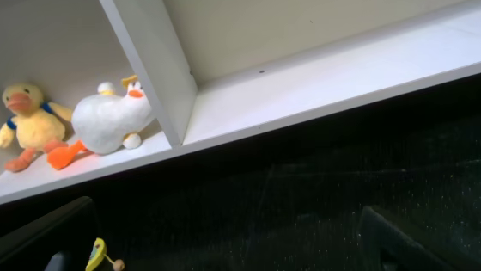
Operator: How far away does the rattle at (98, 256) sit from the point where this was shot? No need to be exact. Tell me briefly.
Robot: 304 millimetres or so.
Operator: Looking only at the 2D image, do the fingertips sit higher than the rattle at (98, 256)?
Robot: Yes.
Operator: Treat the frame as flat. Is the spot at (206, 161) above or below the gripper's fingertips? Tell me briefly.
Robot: In the frame, the spot at (206, 161) is above the gripper's fingertips.
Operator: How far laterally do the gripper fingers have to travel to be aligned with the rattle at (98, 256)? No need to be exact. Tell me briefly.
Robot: I'd say 153 millimetres to the left.
